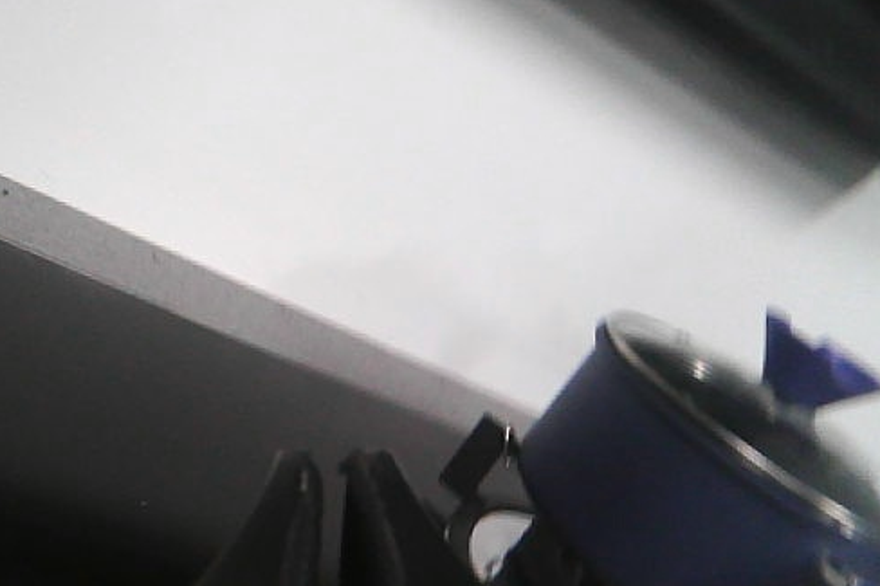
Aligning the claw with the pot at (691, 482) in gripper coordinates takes 0.144m right and 0.135m down.
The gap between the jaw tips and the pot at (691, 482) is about 0.283m.
